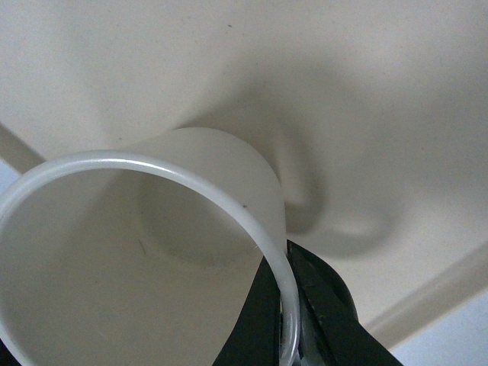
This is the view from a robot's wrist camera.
Q: lateral/vertical alignment correction for the plate @ (343, 91)
A: 0.038 meters right / 0.037 meters up
Q: If the hand keeps moving straight where it points, how far until the fingertips are level with the mug @ (153, 252)?
A: 0.054 meters
Q: Tell me the sideways distance I'd have to cover to line up with the mug @ (153, 252).
A: 0.059 meters left
Q: Given the gripper's current pointing direction, how far ahead of the fingertips is the plate @ (343, 91)?
A: 0.068 meters
